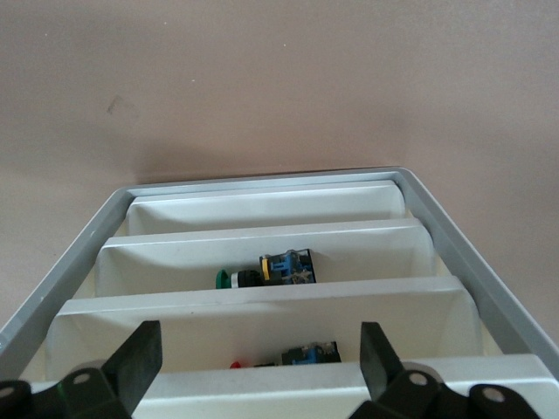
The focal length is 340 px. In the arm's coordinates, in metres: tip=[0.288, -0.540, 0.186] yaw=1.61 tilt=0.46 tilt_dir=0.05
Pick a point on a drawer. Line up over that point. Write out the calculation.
Drawer: at (263, 319)
Going straight down, the gripper lands at: (269, 179)
Gap right in the image ≈ -0.001 m
Gap up in the image ≈ -0.027 m
Image right, in the arm's axes = (cos(yaw), sin(yaw)) = (cos(1.61), sin(1.61)) = (-0.039, 0.999)
Image up, in the arm's axes = (-sin(yaw), cos(yaw)) = (-0.999, -0.039)
Move = gap right × image right + gap up × image up = -0.001 × (-0.039, 0.999) + (-0.027) × (-0.999, -0.039) = (0.027, 0.000) m
New position = tip + move = (0.288, -0.540) + (0.027, 0.000) = (0.315, -0.540) m
Distance to move = √(0.027² + 0.000²) = 0.027 m
Lined up already (within 0.02 m)? 0.027 ≥ 0.02, so no
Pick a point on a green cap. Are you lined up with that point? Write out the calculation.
Green cap: at (222, 280)
Going straight down, the gripper lands at: (269, 179)
Gap right in the image ≈ -0.037 m
Gap up in the image ≈ -0.049 m
Image right, in the arm's axes = (cos(yaw), sin(yaw)) = (cos(1.61), sin(1.61)) = (-0.039, 0.999)
Image up, in the arm's axes = (-sin(yaw), cos(yaw)) = (-0.999, -0.039)
Move = gap right × image right + gap up × image up = -0.037 × (-0.039, 0.999) + (-0.049) × (-0.999, -0.039) = (0.050, -0.035) m
New position = tip + move = (0.288, -0.540) + (0.050, -0.035) = (0.338, -0.575) m
Distance to move = √(0.050² + (-0.035)²) = 0.061 m
Lined up (within 0.02 m)? 0.061 ≥ 0.02, so no
